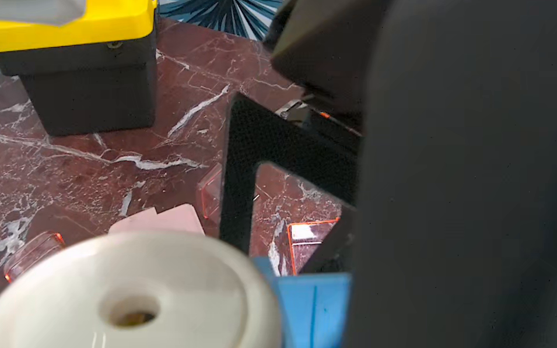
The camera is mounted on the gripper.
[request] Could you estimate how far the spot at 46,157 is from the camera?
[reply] 449 millimetres.
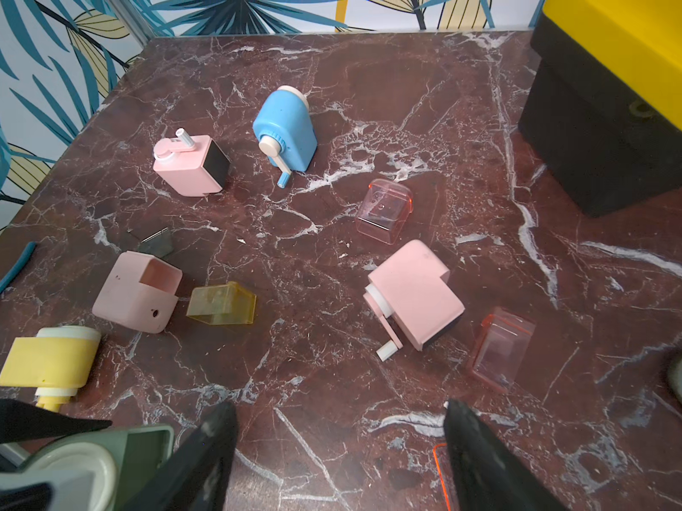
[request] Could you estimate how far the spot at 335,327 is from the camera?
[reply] 317 millimetres.
